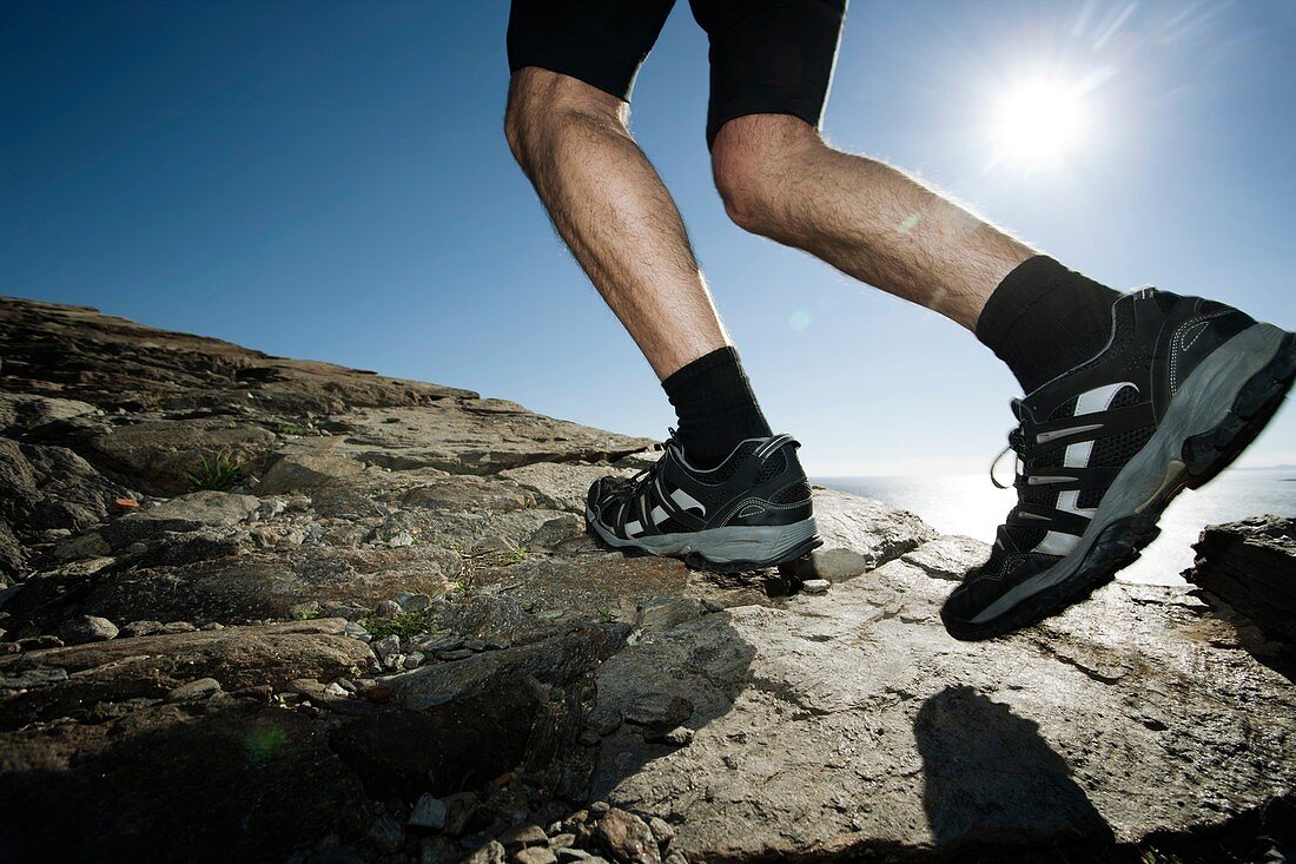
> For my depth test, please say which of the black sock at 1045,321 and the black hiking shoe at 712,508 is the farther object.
The black hiking shoe is more distant.
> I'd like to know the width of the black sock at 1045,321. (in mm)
99 mm wide.
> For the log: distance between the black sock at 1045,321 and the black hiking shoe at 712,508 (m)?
Looks like 0.340 m.
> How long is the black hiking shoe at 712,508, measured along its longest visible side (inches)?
Somewhere around 9.1 in.
